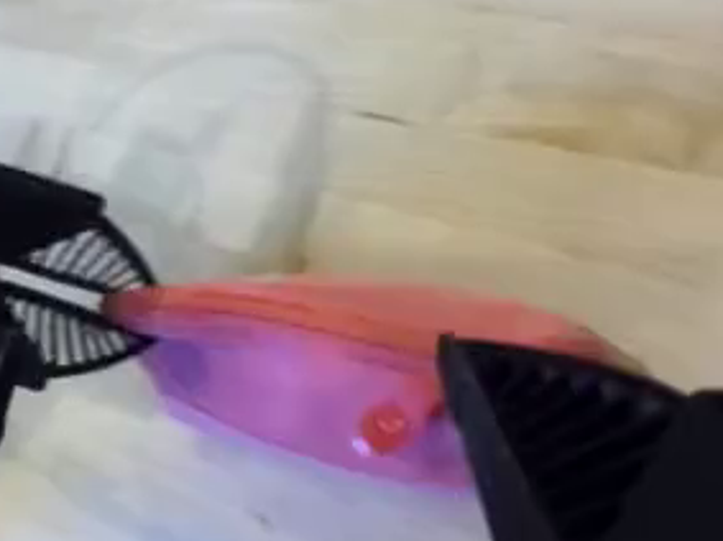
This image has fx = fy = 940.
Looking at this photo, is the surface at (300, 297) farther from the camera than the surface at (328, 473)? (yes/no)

No

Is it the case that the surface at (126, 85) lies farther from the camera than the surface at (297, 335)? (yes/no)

Yes

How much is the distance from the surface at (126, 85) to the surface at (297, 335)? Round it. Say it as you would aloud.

Twenty-eight centimetres

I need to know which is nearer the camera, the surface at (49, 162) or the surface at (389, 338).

The surface at (389, 338)

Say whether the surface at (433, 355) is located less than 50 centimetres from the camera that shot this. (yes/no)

Yes

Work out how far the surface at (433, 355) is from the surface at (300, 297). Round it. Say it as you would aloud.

Six centimetres

